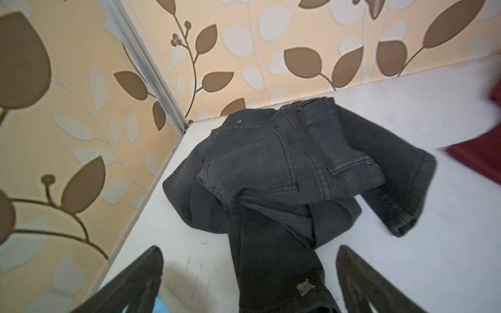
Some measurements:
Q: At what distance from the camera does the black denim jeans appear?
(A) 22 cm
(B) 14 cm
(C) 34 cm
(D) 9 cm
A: (A)
